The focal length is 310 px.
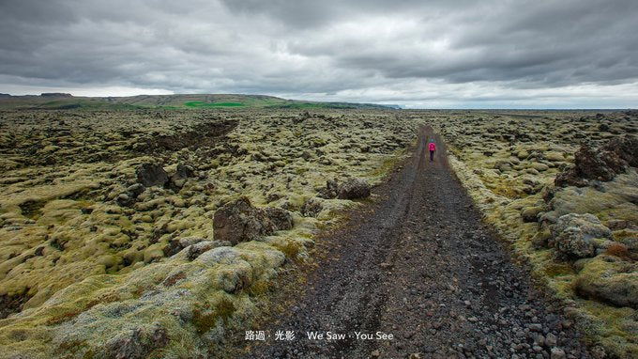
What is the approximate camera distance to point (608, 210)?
16.7 metres

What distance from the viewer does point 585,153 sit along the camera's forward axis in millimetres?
20281

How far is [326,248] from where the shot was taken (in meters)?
16.6

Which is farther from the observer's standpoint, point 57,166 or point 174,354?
point 57,166

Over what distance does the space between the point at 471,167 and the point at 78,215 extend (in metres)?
43.3

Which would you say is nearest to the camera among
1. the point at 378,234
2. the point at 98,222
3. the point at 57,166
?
the point at 378,234

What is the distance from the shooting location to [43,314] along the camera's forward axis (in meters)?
9.85

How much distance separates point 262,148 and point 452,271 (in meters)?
44.2

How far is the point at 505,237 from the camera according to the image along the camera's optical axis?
57.2ft

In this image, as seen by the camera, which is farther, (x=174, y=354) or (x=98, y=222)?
(x=98, y=222)

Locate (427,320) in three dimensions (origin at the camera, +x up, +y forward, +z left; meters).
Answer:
(-4.79, 10.68, -3.68)

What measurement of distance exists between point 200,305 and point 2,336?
486cm

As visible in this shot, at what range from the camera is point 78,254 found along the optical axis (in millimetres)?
22688

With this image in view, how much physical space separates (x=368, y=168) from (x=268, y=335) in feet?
106

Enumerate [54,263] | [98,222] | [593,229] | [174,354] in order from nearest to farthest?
[174,354], [593,229], [54,263], [98,222]

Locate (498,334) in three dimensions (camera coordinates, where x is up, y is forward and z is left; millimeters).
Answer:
(-4871, 9938, -5671)

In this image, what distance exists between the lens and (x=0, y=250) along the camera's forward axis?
2420cm

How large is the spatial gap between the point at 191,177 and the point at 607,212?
1464 inches

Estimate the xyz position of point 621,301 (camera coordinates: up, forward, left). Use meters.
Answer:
(-3.77, 9.77, -9.38)

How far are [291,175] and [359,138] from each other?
30.7 meters

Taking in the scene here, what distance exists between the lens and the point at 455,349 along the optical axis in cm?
936

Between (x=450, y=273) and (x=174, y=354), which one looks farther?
(x=450, y=273)

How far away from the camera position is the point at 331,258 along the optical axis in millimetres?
15516
